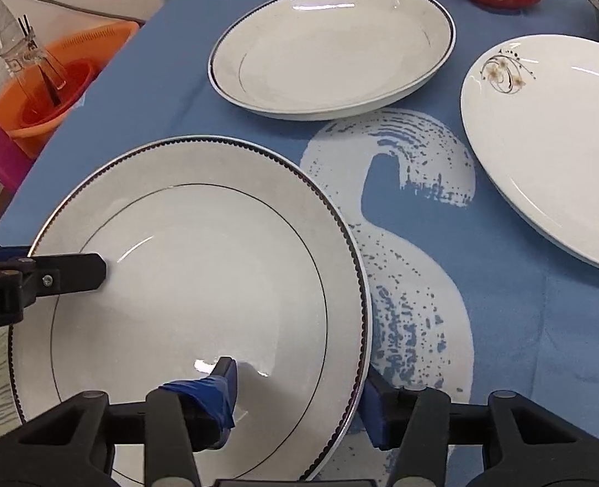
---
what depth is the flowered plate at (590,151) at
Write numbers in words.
One hundred ninety-eight millimetres
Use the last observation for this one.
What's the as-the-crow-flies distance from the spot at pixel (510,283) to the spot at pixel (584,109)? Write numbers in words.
One hundred thirty-nine millimetres
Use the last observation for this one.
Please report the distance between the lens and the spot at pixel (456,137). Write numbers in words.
Two hundred twenty-nine millimetres
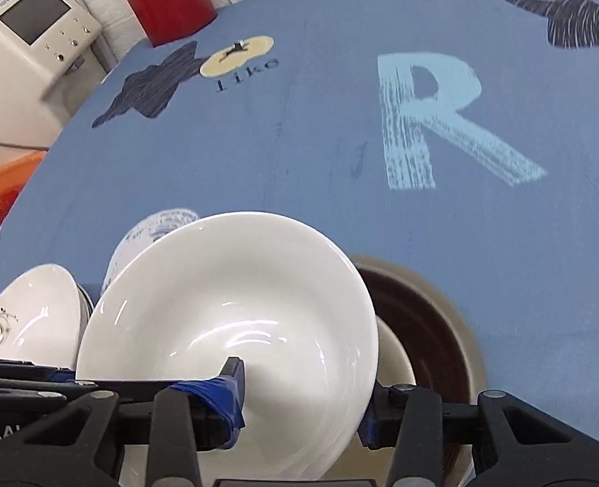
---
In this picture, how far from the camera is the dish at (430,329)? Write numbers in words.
One hundred seventy-four millimetres
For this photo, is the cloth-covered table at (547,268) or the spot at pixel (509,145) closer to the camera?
The cloth-covered table at (547,268)
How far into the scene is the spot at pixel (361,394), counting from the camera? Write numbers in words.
One hundred eight millimetres
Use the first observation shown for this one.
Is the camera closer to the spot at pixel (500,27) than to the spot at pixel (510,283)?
No
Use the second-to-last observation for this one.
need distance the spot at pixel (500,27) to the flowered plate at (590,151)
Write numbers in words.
One hundred forty-seven millimetres
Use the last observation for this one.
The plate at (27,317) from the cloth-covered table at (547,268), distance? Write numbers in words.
Three hundred eighty-nine millimetres
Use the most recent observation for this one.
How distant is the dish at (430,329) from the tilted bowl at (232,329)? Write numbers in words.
Eighty-seven millimetres
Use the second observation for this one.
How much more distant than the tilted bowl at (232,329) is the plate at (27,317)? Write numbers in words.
One hundred thirty-three millimetres
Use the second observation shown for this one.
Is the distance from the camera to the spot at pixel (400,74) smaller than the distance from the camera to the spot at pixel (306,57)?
Yes
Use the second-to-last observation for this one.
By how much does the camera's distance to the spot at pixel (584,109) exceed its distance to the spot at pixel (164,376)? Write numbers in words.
Fifty-four millimetres
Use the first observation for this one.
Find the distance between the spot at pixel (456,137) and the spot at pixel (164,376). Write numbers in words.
Two hundred four millimetres
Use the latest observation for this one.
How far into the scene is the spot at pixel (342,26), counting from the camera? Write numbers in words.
Four hundred eighty-one millimetres
